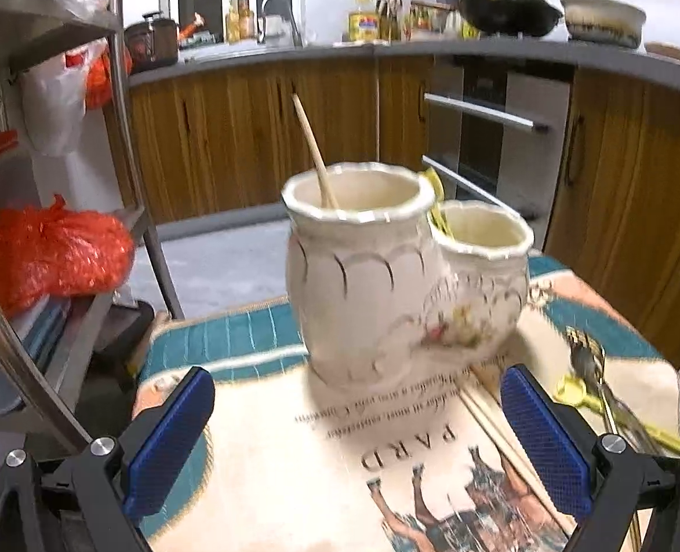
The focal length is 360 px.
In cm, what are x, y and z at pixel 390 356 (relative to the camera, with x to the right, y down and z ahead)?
(3.0, 4.8, 20.7)

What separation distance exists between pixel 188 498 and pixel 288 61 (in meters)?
1.503

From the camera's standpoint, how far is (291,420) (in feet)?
0.715

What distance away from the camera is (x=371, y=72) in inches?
54.21

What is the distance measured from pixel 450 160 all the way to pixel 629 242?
646 millimetres

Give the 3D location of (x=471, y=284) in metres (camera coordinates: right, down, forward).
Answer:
(0.081, 0.005, 0.211)

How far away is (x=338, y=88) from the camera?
138.7 cm

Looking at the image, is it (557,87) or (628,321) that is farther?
(557,87)

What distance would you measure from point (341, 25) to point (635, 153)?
1.783 metres

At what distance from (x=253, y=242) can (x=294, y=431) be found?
1.358m

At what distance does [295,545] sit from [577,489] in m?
0.152

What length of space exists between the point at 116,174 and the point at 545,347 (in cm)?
163.5

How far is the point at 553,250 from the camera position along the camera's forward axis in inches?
26.49

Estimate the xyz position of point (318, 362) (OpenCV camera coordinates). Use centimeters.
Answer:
(-1.4, 5.7, 23.2)

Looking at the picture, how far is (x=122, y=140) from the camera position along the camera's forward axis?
0.602 m

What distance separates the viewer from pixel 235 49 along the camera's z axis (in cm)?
159.7

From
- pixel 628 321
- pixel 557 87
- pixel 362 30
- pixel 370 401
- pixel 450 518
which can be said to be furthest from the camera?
pixel 362 30

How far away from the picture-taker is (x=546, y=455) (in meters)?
0.072

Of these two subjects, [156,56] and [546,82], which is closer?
[546,82]

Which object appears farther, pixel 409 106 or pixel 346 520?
pixel 409 106

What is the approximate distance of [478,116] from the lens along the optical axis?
76.5 cm

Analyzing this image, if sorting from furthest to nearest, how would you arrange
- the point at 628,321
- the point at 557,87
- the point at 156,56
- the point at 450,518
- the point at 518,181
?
the point at 156,56 > the point at 518,181 > the point at 557,87 > the point at 628,321 > the point at 450,518

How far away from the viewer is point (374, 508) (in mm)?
166
